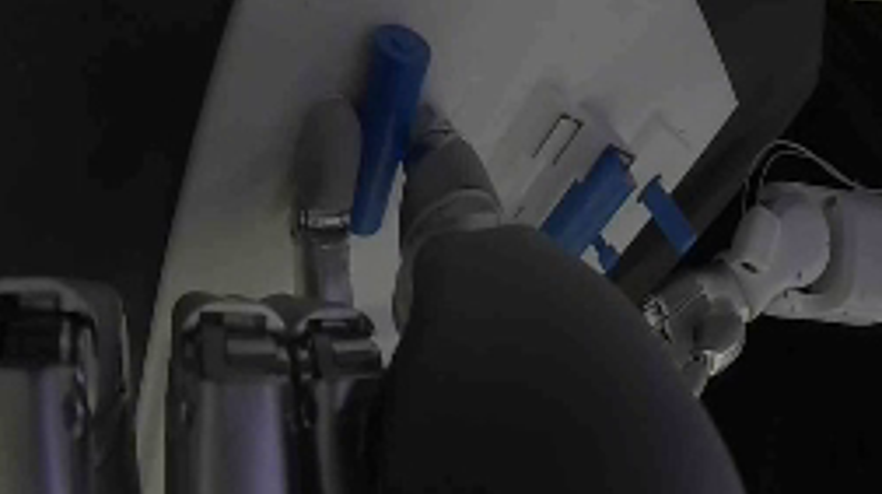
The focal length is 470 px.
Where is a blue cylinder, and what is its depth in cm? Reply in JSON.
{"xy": [400, 57], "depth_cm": 10.9}
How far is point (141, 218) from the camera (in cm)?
11.5
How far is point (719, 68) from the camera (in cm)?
25.8
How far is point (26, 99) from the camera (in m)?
0.08
